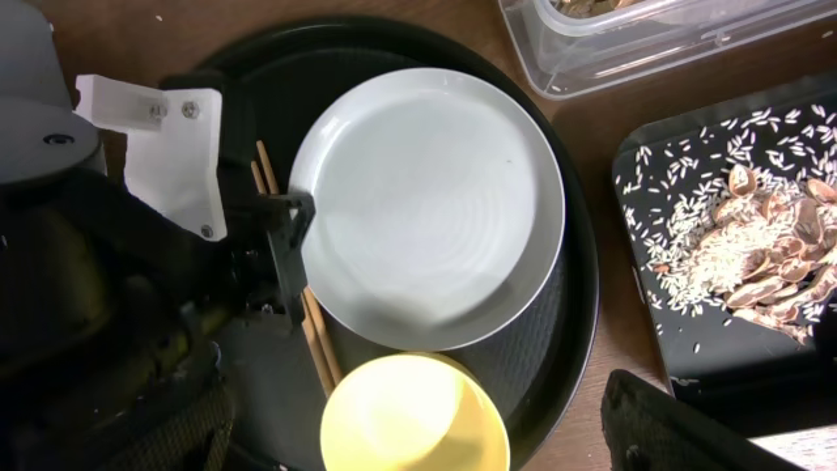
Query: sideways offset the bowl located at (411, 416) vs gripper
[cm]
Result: left: 0.4
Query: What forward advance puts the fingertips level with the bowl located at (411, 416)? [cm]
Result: 14.9
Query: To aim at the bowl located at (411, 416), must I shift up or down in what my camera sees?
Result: down
